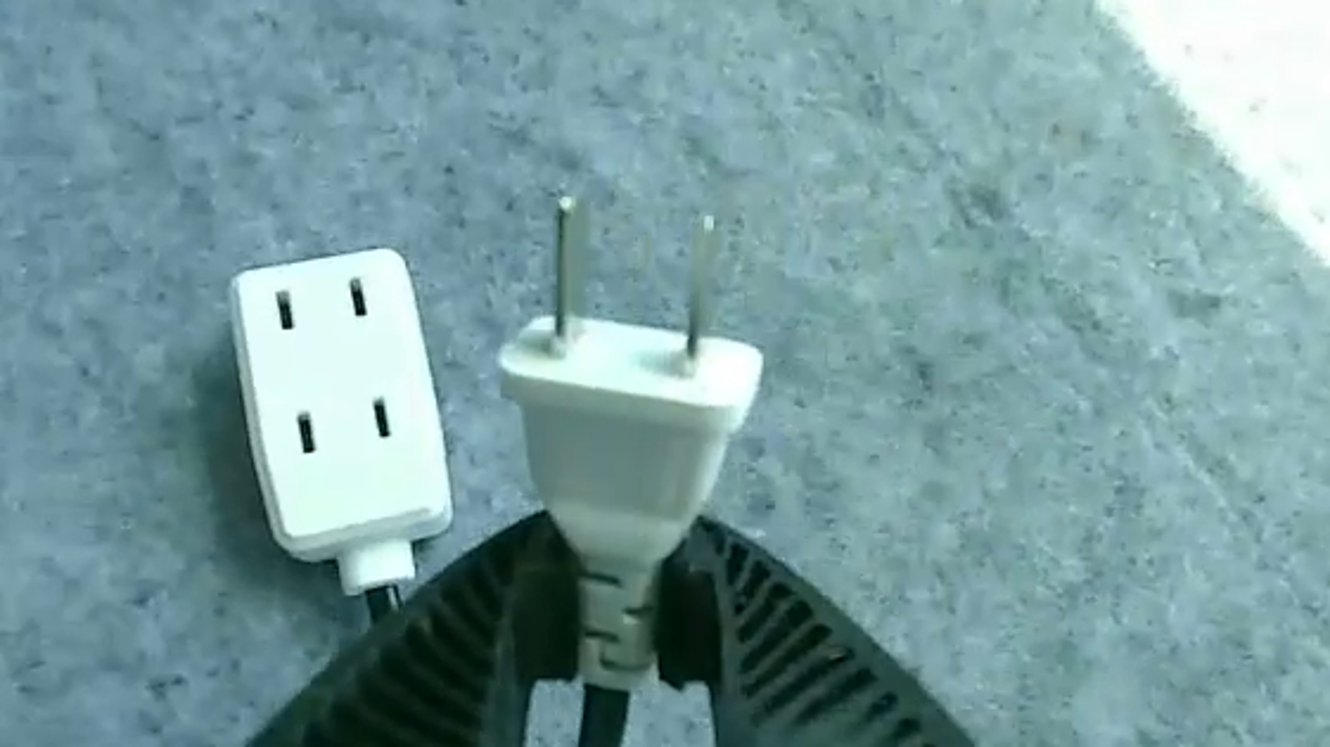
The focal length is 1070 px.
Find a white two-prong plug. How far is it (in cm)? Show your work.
Location: (627, 406)
Endpoints: (513, 400), (717, 477)
Apparent size = √((717 − 513)² + (477 − 400)²) = 218 px
Real size ≈ 2.1 cm
Distance from the camera = focal length × real size ÷ apparent size = 1070 × 2.1 ÷ 218 = 10.3 cm
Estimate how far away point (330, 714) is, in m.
0.09
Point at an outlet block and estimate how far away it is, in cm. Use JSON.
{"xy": [333, 397], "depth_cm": 17.3}
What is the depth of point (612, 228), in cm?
21.0
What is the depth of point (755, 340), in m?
0.21
